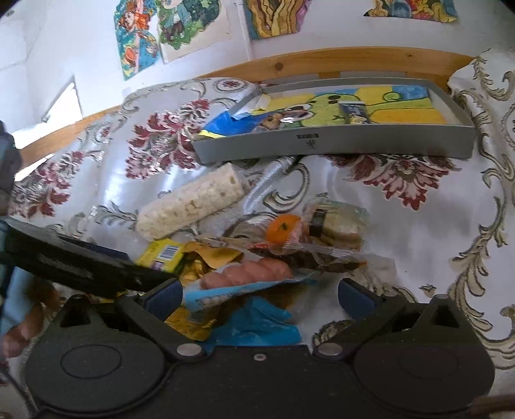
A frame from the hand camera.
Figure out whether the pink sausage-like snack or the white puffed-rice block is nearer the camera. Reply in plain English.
The pink sausage-like snack is nearer the lens.
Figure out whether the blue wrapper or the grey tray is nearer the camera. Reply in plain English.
The blue wrapper is nearer the lens.
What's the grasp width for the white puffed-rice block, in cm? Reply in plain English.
My estimate is 4.3 centimeters.
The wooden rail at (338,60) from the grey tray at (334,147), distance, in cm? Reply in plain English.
30.7 centimeters or so.
